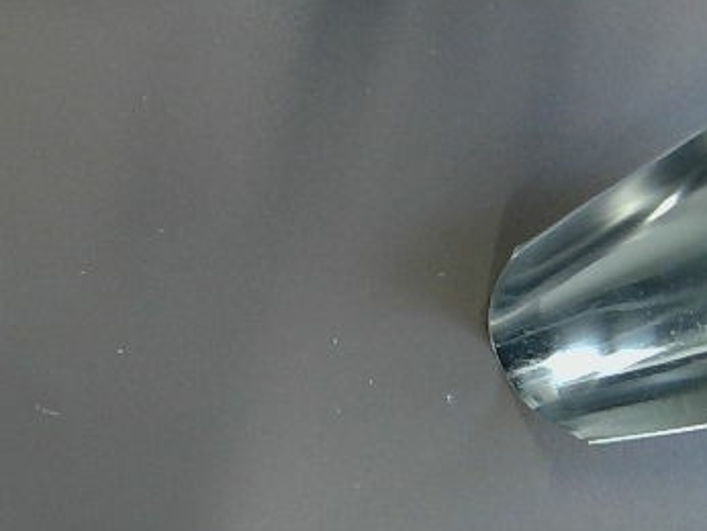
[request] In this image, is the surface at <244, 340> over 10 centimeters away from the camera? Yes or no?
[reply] Yes.
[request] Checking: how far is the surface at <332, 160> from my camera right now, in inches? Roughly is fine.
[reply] Around 13 inches.
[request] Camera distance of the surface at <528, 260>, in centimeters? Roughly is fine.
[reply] Around 32 centimeters.
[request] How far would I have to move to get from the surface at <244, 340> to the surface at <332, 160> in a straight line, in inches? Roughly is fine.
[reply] Around 3 inches.
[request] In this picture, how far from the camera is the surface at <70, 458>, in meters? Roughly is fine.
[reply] Around 0.32 meters.
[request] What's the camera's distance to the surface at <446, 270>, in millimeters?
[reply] Around 333 millimeters.
